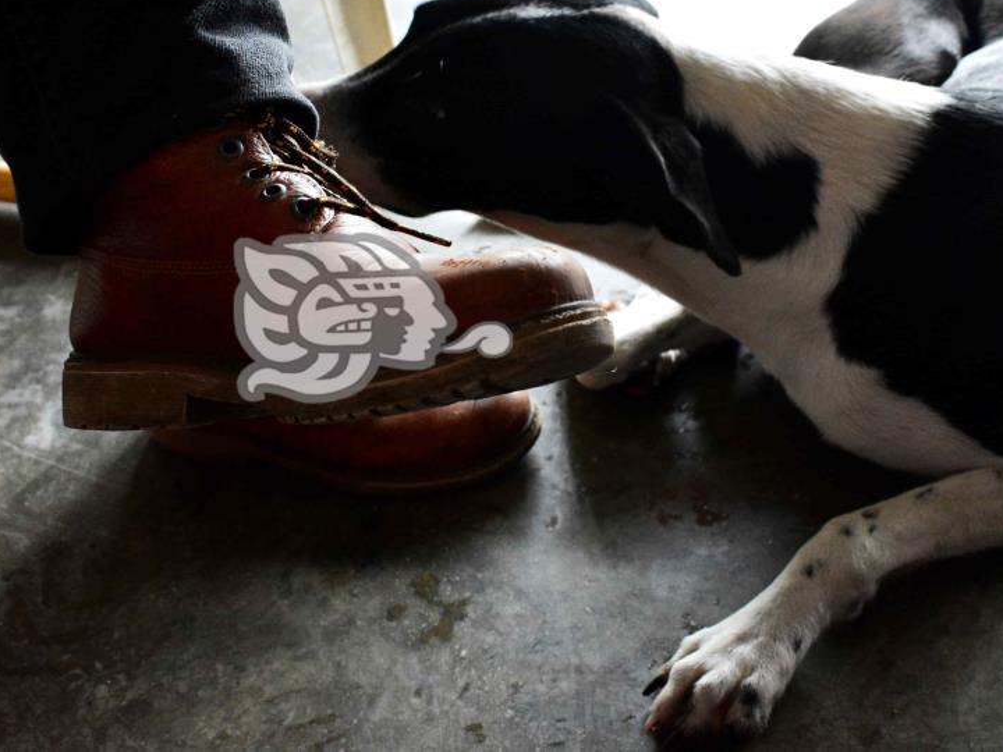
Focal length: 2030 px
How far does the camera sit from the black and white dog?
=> Roughly 108.6cm.
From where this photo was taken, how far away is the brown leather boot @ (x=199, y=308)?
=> The camera is 104.6cm from the brown leather boot @ (x=199, y=308).
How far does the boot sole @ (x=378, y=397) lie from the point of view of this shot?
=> The camera is 104.7cm from the boot sole @ (x=378, y=397).
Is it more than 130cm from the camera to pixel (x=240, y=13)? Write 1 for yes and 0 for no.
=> 0
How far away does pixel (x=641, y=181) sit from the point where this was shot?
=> It's 104.5cm away.
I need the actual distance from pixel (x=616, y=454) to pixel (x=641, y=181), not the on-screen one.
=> Looks like 21.4cm.
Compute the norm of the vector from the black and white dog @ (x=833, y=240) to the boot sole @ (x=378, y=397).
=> It's about 25.7cm.
